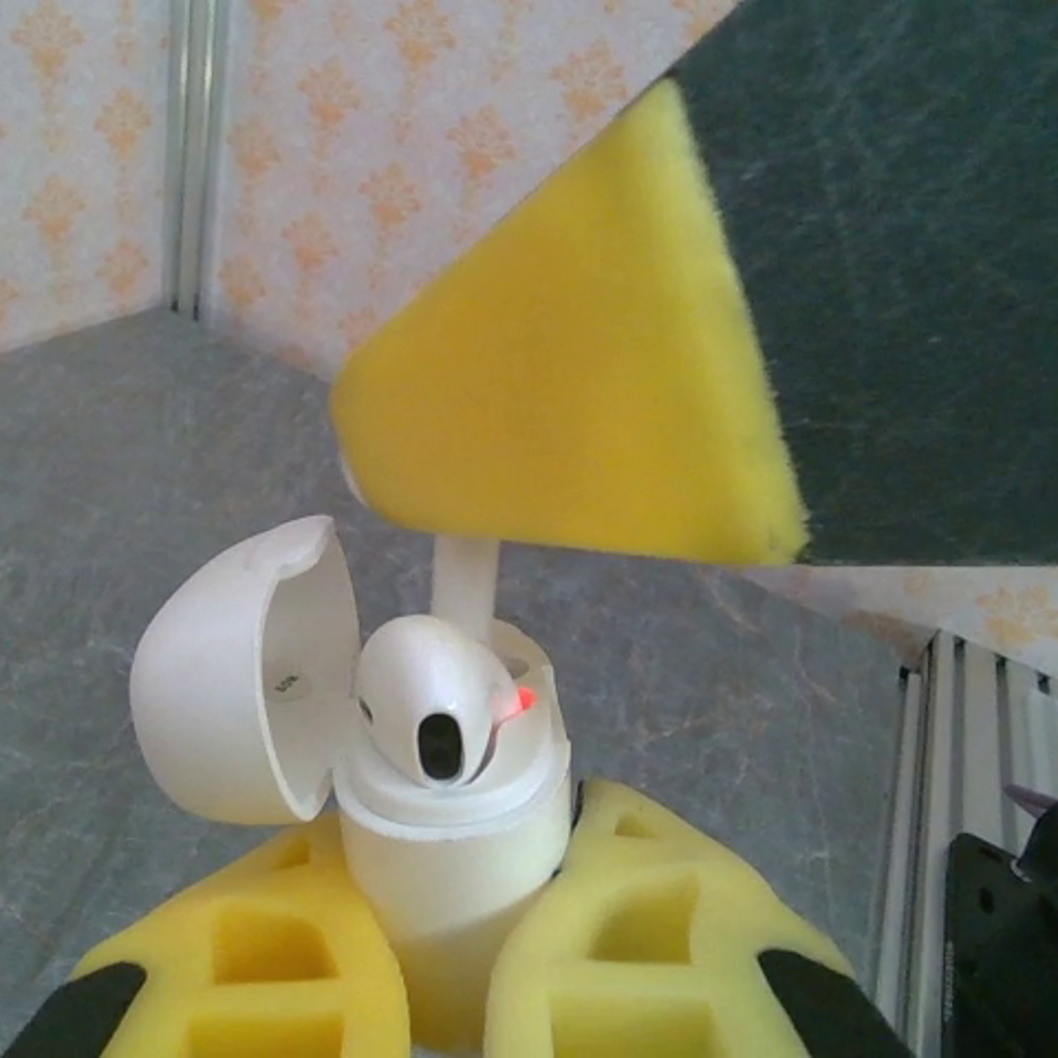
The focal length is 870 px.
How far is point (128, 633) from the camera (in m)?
0.47
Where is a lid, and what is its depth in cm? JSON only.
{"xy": [245, 662], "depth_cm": 6.8}
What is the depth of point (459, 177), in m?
0.69
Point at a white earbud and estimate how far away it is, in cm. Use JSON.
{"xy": [437, 693], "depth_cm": 6.8}
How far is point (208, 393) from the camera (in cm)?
70.5
